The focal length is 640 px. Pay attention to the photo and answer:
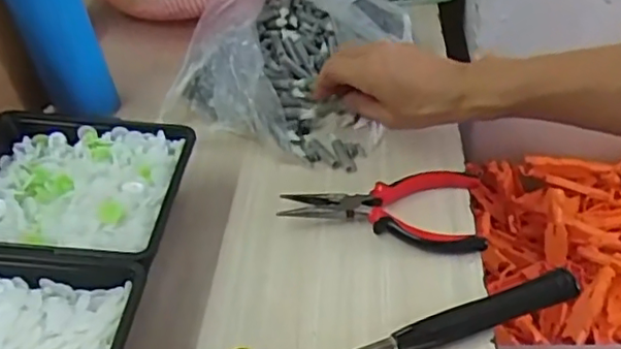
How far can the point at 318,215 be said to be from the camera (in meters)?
0.50

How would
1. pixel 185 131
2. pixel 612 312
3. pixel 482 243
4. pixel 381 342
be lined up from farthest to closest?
1. pixel 612 312
2. pixel 185 131
3. pixel 482 243
4. pixel 381 342

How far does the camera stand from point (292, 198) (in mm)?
517

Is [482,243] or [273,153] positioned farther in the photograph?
[273,153]

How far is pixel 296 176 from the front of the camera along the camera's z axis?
21.39 inches

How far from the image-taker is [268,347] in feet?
1.41

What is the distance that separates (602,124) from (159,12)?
0.52 metres

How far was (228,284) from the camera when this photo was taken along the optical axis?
18.97 inches

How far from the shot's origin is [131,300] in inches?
16.49

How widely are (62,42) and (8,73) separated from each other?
2.35 inches

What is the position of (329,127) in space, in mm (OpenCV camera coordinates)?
(18, -44, 592)

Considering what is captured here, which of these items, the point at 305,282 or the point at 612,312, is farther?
the point at 612,312

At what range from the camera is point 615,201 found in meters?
0.77

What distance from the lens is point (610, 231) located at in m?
0.74

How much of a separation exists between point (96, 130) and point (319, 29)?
0.874 ft

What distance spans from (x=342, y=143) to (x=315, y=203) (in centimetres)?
8.0

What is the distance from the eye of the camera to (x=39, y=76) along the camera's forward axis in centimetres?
63.3

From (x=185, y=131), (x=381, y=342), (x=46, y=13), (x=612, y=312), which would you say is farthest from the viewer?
(x=612, y=312)

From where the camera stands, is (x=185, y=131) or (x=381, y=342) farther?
(x=185, y=131)

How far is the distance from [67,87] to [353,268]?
1.175ft

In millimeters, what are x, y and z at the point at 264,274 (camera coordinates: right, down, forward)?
(-34, 74, 483)

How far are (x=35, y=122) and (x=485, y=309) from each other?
386 millimetres

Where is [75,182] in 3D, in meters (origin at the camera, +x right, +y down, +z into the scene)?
(-0.179, 0.006, 0.494)
